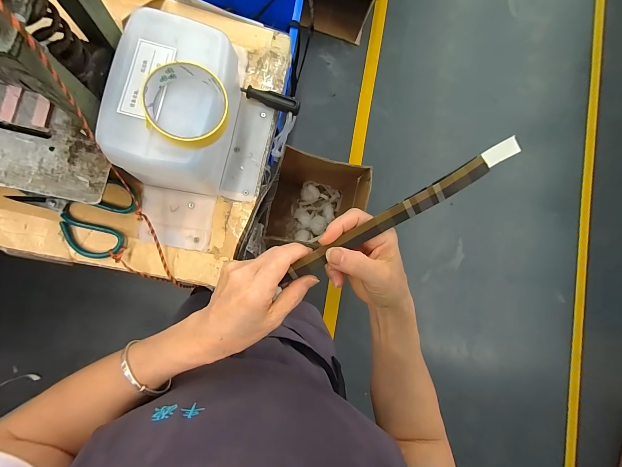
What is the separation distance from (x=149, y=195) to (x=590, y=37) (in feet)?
7.842

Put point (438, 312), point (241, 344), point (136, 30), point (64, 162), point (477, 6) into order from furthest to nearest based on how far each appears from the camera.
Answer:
1. point (477, 6)
2. point (438, 312)
3. point (64, 162)
4. point (136, 30)
5. point (241, 344)

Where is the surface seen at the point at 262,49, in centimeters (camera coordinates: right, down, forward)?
(-8.2, -31.3, 47.9)

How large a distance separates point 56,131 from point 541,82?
2101 mm

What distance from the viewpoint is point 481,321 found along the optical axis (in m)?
1.404

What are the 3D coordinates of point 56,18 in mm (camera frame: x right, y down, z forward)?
(-220, -185, 243)

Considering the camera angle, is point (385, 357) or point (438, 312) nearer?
point (385, 357)

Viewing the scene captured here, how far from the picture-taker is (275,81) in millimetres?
488

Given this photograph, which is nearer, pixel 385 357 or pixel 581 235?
pixel 385 357

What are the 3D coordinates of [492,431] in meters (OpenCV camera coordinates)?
(0.858, 0.936, 1.333)

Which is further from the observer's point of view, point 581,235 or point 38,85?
point 581,235

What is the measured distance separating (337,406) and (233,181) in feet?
1.150

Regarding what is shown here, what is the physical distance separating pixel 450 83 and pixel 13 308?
232.5 cm

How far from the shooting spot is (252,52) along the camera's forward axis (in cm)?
48.3

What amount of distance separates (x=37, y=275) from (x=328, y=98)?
1468mm

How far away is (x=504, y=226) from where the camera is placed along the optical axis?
4.641 ft

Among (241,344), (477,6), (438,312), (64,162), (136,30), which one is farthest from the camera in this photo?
(477,6)

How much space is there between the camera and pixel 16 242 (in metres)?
0.410

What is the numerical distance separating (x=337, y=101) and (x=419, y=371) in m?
1.351

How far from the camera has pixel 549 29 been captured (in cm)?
151.7

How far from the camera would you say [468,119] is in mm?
1634

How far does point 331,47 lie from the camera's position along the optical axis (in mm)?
1363

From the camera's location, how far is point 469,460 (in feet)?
4.253
